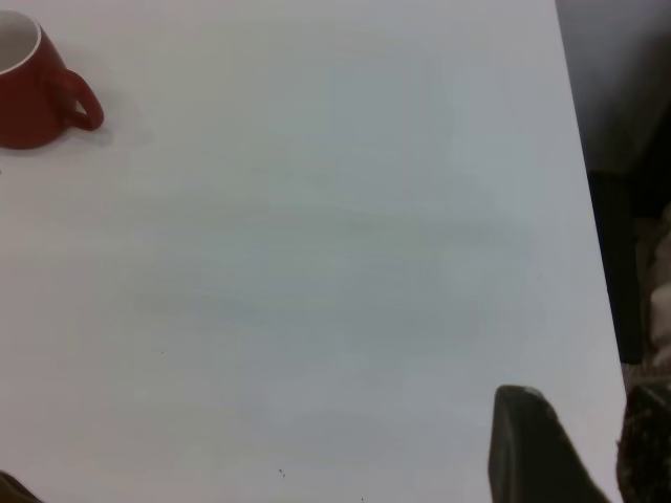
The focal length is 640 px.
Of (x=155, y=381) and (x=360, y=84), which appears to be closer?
(x=155, y=381)

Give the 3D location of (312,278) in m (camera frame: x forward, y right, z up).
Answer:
(0.500, -0.013, -0.017)

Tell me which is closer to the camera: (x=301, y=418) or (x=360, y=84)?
(x=301, y=418)

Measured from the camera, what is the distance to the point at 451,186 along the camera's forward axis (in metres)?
0.548

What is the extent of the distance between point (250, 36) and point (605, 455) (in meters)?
0.478

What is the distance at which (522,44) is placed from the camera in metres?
0.636

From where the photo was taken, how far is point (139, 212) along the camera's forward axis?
522 millimetres

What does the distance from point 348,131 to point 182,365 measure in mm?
253

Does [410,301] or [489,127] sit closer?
[410,301]

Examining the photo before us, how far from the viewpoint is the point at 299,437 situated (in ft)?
1.446

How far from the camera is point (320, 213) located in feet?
1.737

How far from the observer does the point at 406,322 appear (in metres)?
0.485

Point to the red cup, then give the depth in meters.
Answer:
[38,93], 0.497 meters

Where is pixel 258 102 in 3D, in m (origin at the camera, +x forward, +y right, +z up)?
(0.584, -0.065, 0.142)

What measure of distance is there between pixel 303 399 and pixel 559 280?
0.224 metres

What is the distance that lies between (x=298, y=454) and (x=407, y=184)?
9.54 inches

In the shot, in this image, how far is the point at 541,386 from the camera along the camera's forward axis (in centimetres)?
46.6

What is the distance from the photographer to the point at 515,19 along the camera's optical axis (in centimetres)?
65.3
